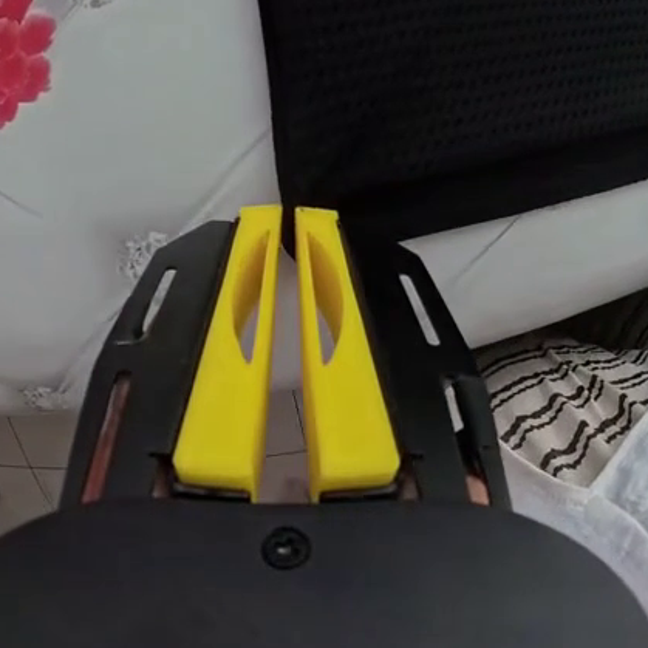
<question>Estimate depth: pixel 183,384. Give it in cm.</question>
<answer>7.7 centimeters</answer>
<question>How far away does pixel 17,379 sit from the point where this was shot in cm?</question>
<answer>23.3 centimeters</answer>
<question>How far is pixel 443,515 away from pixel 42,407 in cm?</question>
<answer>27.0 centimeters</answer>
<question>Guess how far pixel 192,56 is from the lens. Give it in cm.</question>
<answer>17.4 centimeters</answer>
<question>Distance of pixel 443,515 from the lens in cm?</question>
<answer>5.9 centimeters</answer>
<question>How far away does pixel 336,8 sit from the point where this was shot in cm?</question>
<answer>16.7 centimeters</answer>
